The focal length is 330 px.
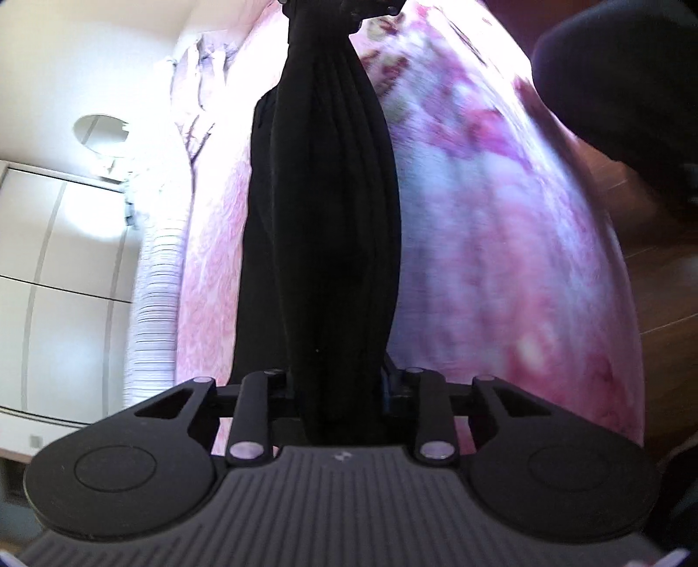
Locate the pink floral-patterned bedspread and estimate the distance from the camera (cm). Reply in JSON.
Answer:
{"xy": [502, 244], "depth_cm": 14.3}

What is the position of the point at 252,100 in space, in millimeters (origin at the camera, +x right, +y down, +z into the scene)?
(-188, -375, 575)

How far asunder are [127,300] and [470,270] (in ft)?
7.823

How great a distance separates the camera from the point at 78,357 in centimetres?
158.2

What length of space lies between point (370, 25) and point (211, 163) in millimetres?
632

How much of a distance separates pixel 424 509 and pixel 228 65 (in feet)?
4.594

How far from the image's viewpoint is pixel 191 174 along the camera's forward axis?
0.908 meters

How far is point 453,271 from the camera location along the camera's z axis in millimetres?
157

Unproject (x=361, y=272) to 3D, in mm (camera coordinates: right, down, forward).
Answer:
(7, -4, 128)

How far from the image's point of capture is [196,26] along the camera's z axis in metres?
0.890

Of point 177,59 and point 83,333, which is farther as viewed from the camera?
point 83,333

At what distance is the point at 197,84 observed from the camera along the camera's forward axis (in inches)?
35.66

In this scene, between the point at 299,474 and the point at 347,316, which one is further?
the point at 347,316

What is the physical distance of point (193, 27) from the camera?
2.930 feet

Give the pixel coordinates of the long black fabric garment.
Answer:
[323,227]

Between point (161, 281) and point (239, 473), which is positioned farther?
point (161, 281)

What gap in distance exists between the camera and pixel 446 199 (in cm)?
16.7

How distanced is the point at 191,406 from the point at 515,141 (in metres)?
0.202

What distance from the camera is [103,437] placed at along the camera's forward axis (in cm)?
5.3
